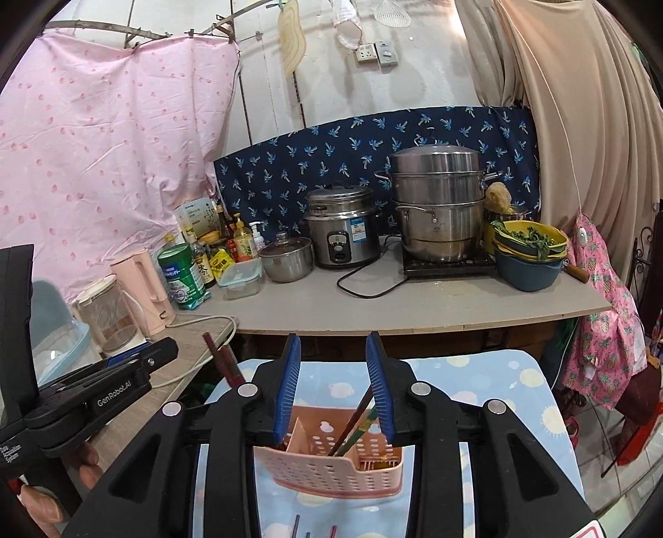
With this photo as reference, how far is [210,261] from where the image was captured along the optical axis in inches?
36.61

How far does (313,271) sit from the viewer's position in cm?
89.7

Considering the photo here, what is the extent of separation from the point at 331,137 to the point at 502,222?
2.315 ft

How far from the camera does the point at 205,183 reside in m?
1.048

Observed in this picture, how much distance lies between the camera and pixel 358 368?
1.626ft

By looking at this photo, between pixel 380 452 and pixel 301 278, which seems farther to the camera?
pixel 301 278

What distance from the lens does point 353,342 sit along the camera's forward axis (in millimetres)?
629

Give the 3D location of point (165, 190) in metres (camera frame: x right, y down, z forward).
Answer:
(-0.680, -0.355, 0.832)

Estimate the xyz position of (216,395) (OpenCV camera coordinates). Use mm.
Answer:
(-253, 255, 473)

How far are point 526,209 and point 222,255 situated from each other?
3.809 ft

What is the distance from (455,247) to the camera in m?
0.655

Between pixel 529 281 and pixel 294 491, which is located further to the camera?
pixel 529 281

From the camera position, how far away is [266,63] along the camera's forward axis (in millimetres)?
881

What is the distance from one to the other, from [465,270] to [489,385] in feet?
1.222

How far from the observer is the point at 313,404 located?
42.9 centimetres

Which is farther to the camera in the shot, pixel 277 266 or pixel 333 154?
pixel 333 154

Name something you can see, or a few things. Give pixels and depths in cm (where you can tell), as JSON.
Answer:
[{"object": "chopstick", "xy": [356, 417]}, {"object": "steel steamer", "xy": [436, 207], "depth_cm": 60.5}, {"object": "basket", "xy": [327, 468], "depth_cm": 21.2}]

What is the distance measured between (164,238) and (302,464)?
95.4 centimetres
